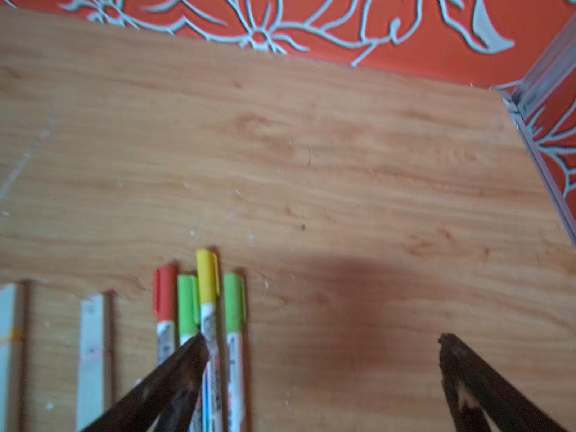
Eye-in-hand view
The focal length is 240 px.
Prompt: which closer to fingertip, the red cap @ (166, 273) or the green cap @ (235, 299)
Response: The green cap.

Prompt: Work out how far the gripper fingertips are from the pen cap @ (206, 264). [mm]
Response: 132mm.

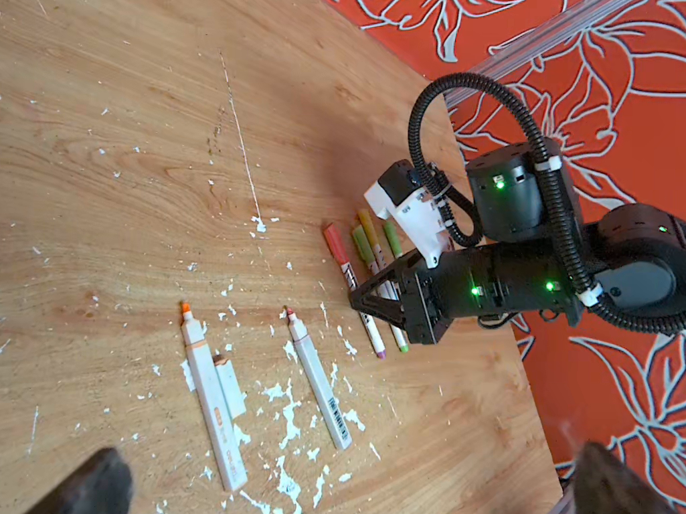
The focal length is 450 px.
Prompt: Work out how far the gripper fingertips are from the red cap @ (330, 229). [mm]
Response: 388mm.

